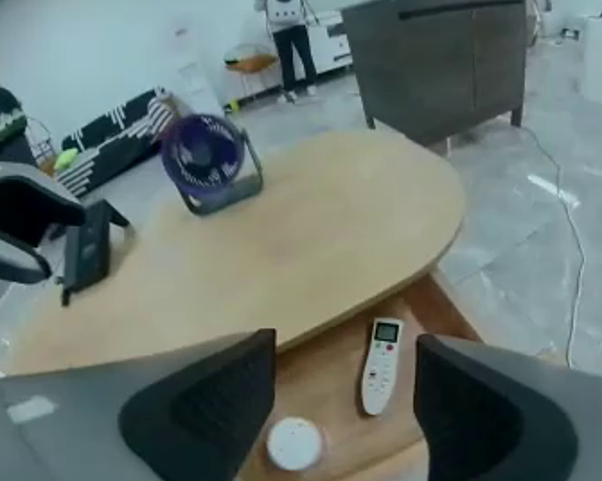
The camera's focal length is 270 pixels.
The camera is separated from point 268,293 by 364 mm.
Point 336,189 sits 476 mm from the camera.
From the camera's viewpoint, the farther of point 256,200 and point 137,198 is point 137,198.
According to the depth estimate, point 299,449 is 256 mm from the camera.
